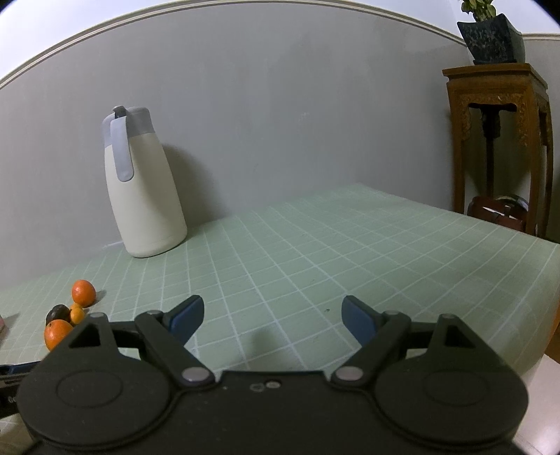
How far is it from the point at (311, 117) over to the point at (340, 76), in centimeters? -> around 15.2 centimeters
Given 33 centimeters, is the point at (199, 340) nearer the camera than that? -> yes
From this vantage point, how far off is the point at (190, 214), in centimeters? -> around 56.7 centimeters
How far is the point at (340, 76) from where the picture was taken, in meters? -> around 0.572 meters
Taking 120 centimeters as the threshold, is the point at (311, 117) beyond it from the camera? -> no
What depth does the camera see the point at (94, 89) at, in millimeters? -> around 414 millimeters
